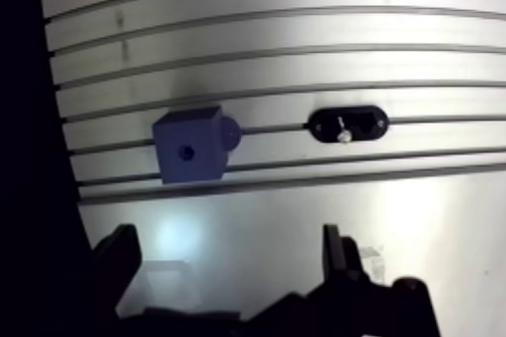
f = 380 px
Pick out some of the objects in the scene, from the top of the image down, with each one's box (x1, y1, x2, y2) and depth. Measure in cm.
- blue plastic block: [152, 107, 241, 183]; 42.8 cm
- silver metal bolt: [337, 117, 353, 144]; 45.1 cm

